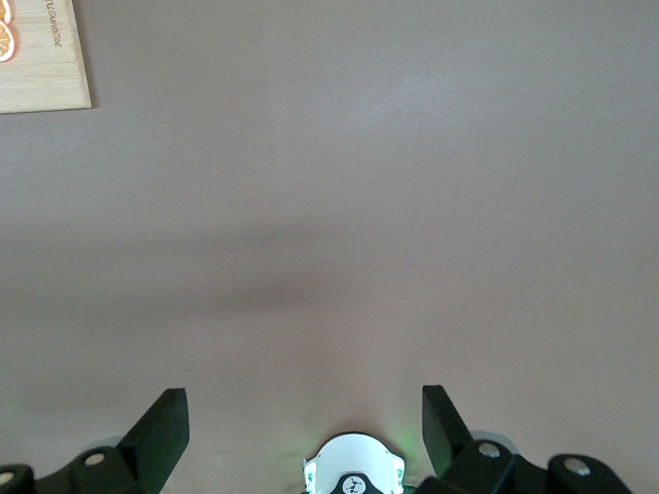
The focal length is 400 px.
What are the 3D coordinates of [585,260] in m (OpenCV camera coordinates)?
(0.421, 0.020, 0.657)

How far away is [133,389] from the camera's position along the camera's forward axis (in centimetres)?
72.9

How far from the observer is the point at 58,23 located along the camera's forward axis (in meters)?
0.583

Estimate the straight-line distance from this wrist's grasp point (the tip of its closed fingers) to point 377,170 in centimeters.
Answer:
50.8

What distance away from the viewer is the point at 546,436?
0.736 meters

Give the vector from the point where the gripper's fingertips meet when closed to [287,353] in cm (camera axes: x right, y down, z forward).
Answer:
(-6.8, 12.6, 54.3)

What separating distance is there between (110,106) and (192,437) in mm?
602

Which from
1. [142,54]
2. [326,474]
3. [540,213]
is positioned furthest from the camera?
[326,474]

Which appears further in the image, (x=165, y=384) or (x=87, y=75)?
(x=165, y=384)

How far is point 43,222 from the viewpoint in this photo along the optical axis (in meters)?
0.660

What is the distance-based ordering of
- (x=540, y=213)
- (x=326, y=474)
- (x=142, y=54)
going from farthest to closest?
(x=326, y=474) > (x=540, y=213) > (x=142, y=54)

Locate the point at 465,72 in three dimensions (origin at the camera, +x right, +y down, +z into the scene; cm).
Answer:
(20.1, -26.5, 59.4)

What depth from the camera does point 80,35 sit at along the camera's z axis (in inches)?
23.27

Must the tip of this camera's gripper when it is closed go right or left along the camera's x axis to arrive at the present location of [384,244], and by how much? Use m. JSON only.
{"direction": "right", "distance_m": 0.097}

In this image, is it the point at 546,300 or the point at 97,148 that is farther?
the point at 546,300

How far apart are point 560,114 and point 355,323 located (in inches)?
18.26

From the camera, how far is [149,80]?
0.606 metres

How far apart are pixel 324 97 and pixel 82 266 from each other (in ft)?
1.624

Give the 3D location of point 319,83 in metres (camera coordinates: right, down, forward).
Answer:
(-0.019, -0.250, 0.602)

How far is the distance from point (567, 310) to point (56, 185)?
2.888ft

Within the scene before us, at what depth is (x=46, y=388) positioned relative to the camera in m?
0.732

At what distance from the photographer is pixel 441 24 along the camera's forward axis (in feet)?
1.901

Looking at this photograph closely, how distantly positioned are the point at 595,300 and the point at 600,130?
280 mm

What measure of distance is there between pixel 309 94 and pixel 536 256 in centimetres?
45.2

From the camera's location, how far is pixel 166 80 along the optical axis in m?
0.605

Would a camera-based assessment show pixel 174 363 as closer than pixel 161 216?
No

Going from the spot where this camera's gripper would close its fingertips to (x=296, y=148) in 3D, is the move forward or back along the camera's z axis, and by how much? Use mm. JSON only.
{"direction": "forward", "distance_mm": 461}
